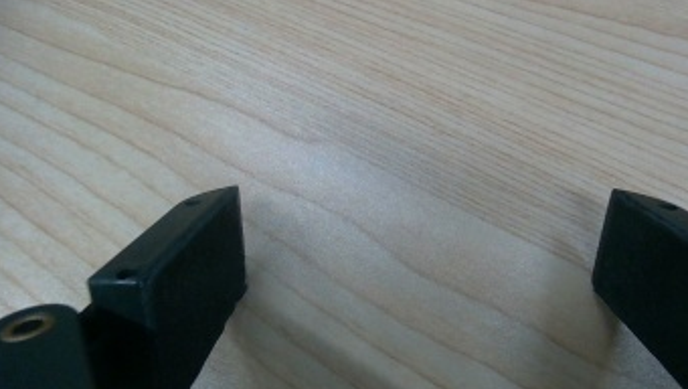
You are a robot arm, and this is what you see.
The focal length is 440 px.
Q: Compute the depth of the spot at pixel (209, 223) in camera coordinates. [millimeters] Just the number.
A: 76
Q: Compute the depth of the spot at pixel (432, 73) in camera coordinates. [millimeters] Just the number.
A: 127
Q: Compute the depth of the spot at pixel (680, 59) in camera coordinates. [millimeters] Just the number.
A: 123
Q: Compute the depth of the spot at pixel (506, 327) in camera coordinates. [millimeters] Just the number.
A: 93
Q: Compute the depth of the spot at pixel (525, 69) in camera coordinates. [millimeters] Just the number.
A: 125
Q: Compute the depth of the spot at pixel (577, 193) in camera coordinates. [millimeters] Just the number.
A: 106
